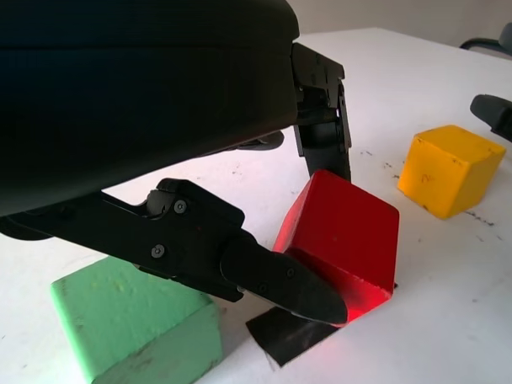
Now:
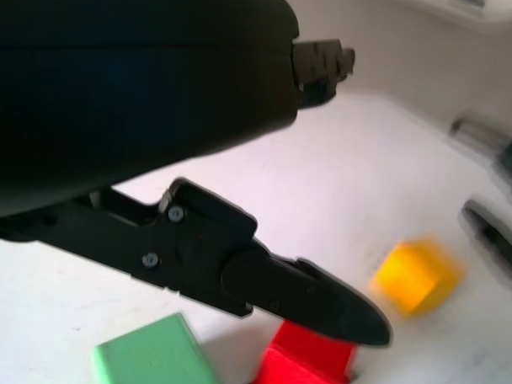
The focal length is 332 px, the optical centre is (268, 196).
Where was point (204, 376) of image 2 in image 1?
[189, 294]
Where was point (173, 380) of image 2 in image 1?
[149, 303]
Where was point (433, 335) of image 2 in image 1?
[480, 230]
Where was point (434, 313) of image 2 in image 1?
[476, 208]
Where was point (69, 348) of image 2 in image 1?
[44, 307]
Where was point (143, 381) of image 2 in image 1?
[109, 309]
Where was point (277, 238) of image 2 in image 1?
[276, 162]
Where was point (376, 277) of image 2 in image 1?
[400, 182]
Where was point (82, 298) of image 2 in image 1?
[56, 255]
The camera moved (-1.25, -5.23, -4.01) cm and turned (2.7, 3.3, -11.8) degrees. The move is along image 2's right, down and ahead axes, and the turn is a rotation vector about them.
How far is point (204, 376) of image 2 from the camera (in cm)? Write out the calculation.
Same point in image 1: (189, 294)
Lens distortion: small
With the camera's turn undone = (189, 294) rotated by (-2.7, -3.3, 11.8) degrees = (147, 292)
Parallax in y = 292 - 376 = -84 px
Pixels from centre = 292 - 196 = 96 px
Depth = (focal length * move down - pixels from centre * move ahead) / parallax = (332 * (-5.23) - 96 * (-4.01)) / (-84) = (-1736.36 - (-384.96)) / (-84) = -1351.4 / (-84) = 16.1 cm
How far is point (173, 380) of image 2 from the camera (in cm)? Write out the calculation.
Same point in image 1: (149, 303)
Lens distortion: small
With the camera's turn undone = (149, 303) rotated by (-2.7, -3.3, 11.8) degrees = (103, 293)
Parallax in y = 293 - 380 = -87 px
Pixels from centre = 293 - 196 = 97 px
Depth = (focal length * move down - pixels from centre * move ahead) / parallax = (332 * (-5.23) - 97 * (-4.01)) / (-87) = (-1736.36 - (-388.97)) / (-87) = -1347.39 / (-87) = 15.5 cm
